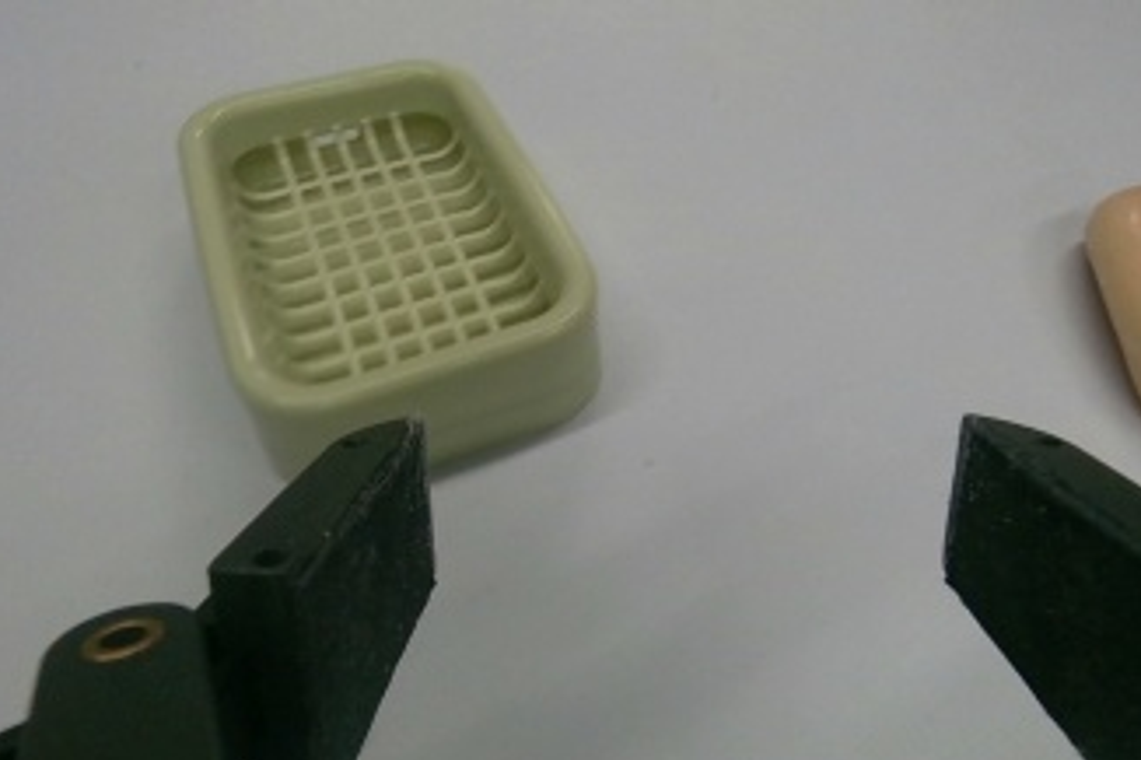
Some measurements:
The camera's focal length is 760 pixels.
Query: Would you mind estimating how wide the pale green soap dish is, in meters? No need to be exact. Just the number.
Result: 0.08
